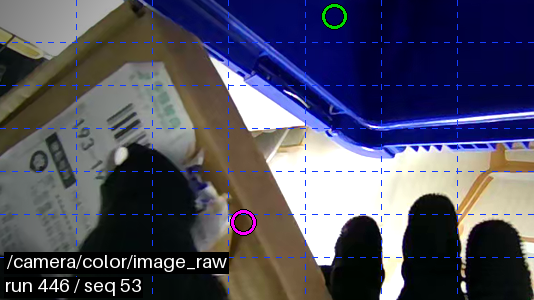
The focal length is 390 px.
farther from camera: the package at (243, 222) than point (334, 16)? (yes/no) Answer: No.
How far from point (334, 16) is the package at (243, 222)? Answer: 20.5 cm.
